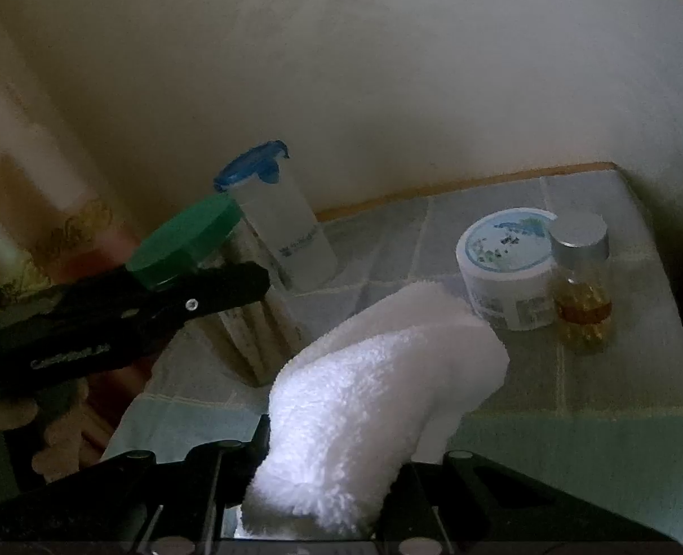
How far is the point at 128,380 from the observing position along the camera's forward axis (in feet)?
1.826

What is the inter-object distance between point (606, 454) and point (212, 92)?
608 millimetres

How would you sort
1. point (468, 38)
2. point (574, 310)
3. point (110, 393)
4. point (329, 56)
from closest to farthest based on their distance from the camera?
point (574, 310) → point (468, 38) → point (329, 56) → point (110, 393)

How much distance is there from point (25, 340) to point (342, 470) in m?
0.148

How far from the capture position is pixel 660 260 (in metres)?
0.291

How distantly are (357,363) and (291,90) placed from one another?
0.499 meters

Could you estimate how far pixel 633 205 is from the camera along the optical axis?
1.164 feet

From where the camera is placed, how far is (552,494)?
0.218ft

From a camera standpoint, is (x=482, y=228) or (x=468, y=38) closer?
(x=482, y=228)

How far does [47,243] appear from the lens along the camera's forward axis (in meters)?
0.481

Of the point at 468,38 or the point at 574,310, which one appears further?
the point at 468,38

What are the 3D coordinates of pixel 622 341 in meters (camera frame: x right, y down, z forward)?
(0.204, 0.037, 0.254)

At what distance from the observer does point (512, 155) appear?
478mm

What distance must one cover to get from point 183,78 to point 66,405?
511 mm

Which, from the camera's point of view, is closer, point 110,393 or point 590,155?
point 590,155

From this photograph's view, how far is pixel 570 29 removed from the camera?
352 millimetres

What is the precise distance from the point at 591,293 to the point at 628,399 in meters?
0.073

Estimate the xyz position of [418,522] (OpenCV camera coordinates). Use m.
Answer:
(0.014, 0.040, 0.062)

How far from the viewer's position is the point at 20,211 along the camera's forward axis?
445 mm

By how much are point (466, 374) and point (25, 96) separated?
708 mm

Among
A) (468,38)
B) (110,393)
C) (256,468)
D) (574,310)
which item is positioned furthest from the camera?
(110,393)

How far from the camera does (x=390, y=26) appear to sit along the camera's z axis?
1.395 feet

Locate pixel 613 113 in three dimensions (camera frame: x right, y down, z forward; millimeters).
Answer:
(317, -201, 390)
